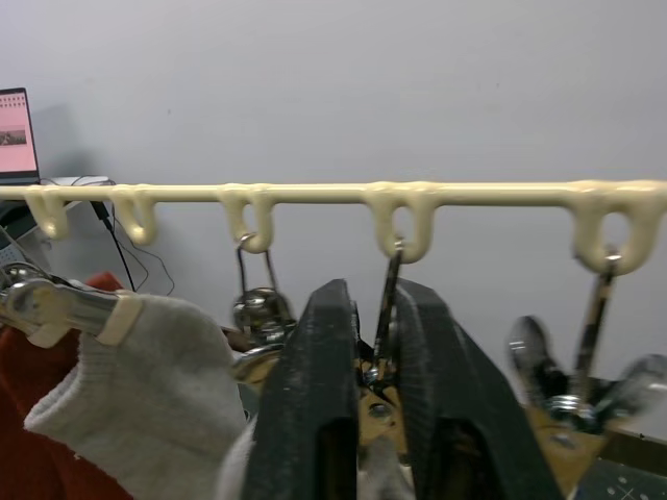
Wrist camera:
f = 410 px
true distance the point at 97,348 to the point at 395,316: 13.2 cm
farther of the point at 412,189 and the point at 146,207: the point at 146,207
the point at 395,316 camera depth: 9.8 cm
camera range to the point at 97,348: 16.5 cm
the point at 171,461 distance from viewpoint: 19.4 cm
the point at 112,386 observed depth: 17.0 cm
